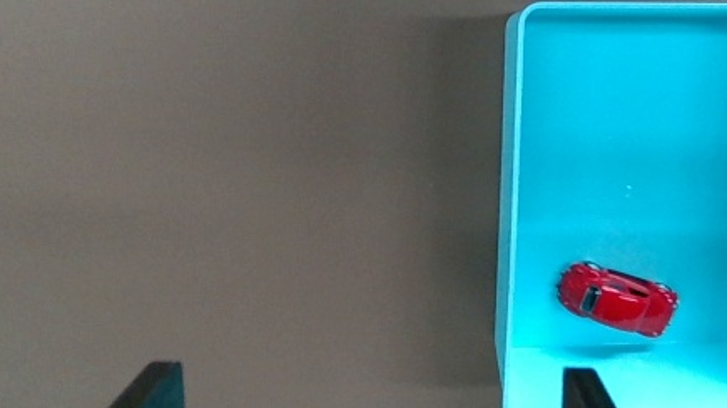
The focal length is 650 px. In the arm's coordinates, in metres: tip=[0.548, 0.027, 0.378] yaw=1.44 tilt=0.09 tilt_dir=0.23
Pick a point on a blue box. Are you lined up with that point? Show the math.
Blue box: at (677, 134)
Going straight down, the gripper lands at: (387, 129)
Gap right in the image: about 0.240 m
Gap up in the image: about -0.008 m
Image right, in the arm's axes = (cos(yaw), sin(yaw)) = (cos(1.44), sin(1.44)) = (0.130, 0.991)
Image up, in the arm's axes = (-sin(yaw), cos(yaw)) = (-0.991, 0.130)
Move = gap right * image right + gap up * image up = 0.240 * (0.130, 0.991) + (-0.008) * (-0.991, 0.130) = (0.039, 0.237) m
Target = tip + move = (0.548, 0.027) + (0.039, 0.237) = (0.587, 0.264) m
Length of the move = sqrt(0.039^2 + 0.237^2) = 0.240 m
Lined up (within 0.02 m)? 0.240 >= 0.02, so no
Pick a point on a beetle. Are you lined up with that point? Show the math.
Beetle: at (622, 301)
Going straight down, the gripper lands at: (387, 129)
Gap right in the image: about 0.186 m
Gap up in the image: about -0.136 m
Image right, in the arm's axes = (cos(yaw), sin(yaw)) = (cos(1.44), sin(1.44)) = (0.130, 0.991)
Image up, in the arm's axes = (-sin(yaw), cos(yaw)) = (-0.991, 0.130)
Move = gap right * image right + gap up * image up = 0.186 * (0.130, 0.991) + (-0.136) * (-0.991, 0.130) = (0.159, 0.167) m
Target = tip + move = (0.548, 0.027) + (0.159, 0.167) = (0.707, 0.194) m
Length of the move = sqrt(0.159^2 + 0.167^2) = 0.231 m
Lined up (within 0.02 m)? 0.231 >= 0.02, so no
